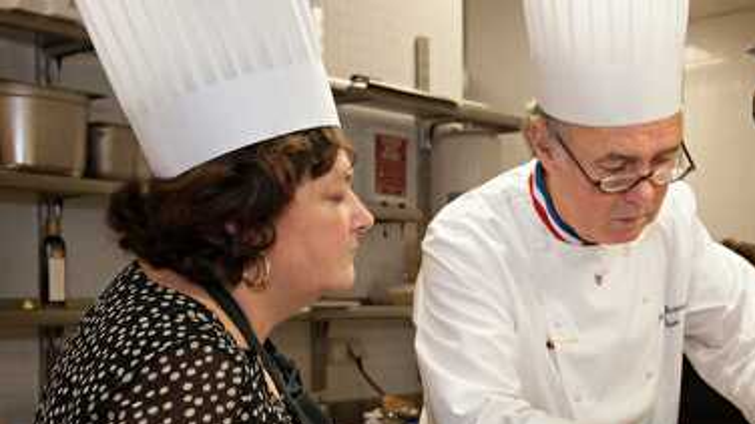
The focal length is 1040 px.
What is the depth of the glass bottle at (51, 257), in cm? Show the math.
Opposite edges: (54, 196), (53, 304)
Real size ≈ 32.8 cm
Size in the image = √((54 − 53)² + (304 − 196)²) = 108 px
Distance = focal length × real size ÷ size in the image = 1040 × 32.8 ÷ 108 = 315.9 cm
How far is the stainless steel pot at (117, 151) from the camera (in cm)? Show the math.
Opposite edges: (87, 167), (147, 167)
Real size ≈ 17.8 cm
Size in the image = 147 − 87 = 60 px
Distance = focal length × real size ÷ size in the image = 1040 × 17.8 ÷ 60 = 308.5 cm
